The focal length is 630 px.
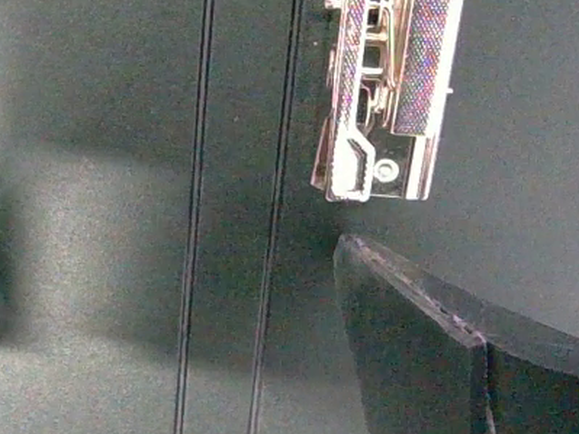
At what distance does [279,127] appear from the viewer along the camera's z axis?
0.15 meters

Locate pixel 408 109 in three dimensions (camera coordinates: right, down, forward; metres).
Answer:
(0.025, -0.024, 0.142)

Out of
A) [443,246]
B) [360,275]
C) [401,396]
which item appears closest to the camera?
[401,396]

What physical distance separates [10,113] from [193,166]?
0.04m

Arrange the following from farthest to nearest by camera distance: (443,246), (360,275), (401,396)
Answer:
(443,246)
(360,275)
(401,396)

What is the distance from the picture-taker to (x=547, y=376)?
0.241 ft

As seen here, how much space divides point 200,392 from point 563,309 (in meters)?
0.09

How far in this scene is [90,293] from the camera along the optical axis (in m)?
0.15

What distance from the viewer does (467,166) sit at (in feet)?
0.50

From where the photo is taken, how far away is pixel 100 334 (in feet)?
0.51

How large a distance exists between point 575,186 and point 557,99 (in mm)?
22

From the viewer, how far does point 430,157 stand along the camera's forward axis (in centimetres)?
14.7

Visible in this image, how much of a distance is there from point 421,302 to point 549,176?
6.7 cm

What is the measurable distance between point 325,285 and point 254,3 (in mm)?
70

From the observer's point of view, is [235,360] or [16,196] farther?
[235,360]

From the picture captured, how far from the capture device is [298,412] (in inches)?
6.80

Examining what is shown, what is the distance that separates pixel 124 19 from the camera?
132mm

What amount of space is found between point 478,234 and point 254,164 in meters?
0.06

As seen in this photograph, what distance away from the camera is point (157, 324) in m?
0.16

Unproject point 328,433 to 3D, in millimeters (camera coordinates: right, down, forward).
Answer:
(9, 57, 176)

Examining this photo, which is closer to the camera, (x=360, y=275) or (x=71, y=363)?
(x=360, y=275)

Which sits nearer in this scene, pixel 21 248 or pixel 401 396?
pixel 401 396

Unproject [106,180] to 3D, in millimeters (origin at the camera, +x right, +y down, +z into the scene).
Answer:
(-43, -8, 143)
